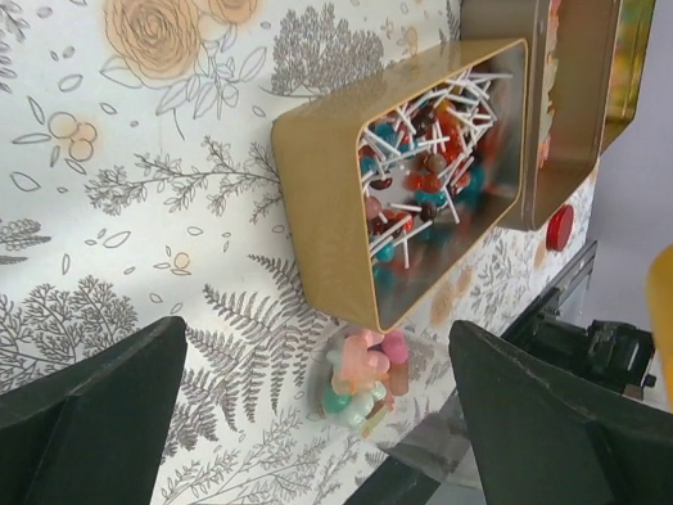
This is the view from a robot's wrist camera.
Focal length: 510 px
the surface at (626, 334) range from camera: 59.5 cm
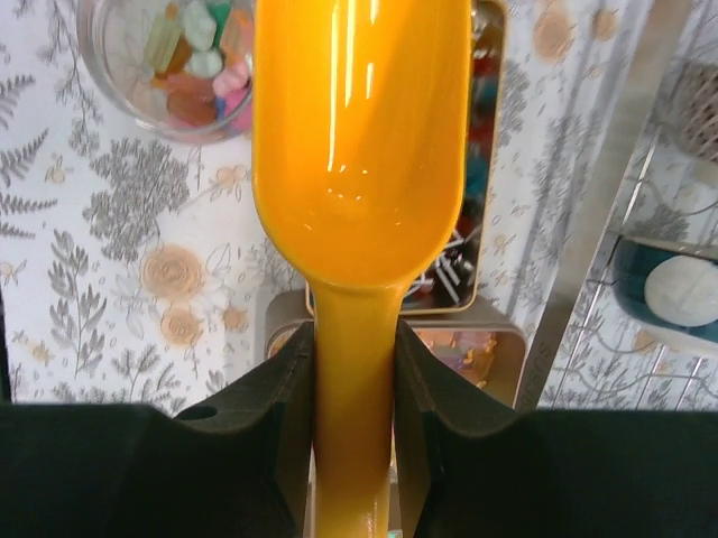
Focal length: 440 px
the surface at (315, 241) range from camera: 11.3 cm
